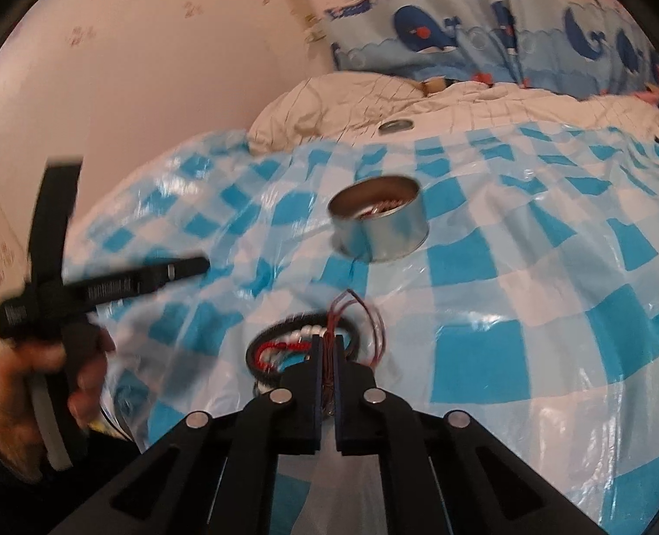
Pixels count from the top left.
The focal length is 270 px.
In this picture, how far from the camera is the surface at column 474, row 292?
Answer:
~18.0 centimetres
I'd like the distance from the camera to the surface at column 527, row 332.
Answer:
~13.0 centimetres
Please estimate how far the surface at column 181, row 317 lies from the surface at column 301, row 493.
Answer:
~23.6 centimetres
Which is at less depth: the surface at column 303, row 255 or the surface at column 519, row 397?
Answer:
the surface at column 519, row 397
